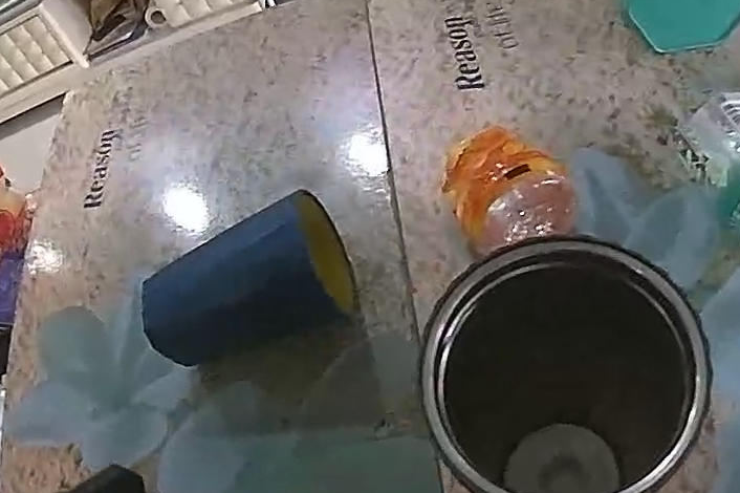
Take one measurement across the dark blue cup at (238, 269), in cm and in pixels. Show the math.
True span ≈ 6.3 cm
Endpoints: (226, 228), (260, 344)
Apparent span = √((260 - 226)² + (344 - 228)²) = 121 px
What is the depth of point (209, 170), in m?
0.441
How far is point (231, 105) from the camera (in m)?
0.467
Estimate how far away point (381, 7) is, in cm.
48.5
